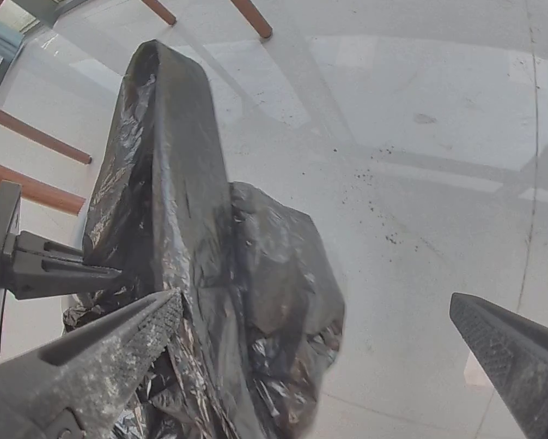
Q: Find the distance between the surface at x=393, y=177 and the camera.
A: The camera is 35.1 cm from the surface at x=393, y=177.
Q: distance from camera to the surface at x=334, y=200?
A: The depth is 38.3 cm.
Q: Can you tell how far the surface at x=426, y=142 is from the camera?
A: Looks like 33.4 cm.
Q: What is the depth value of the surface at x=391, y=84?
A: I'd say 36.4 cm.
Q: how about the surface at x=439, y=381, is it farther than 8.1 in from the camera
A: yes
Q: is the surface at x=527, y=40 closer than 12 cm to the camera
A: no
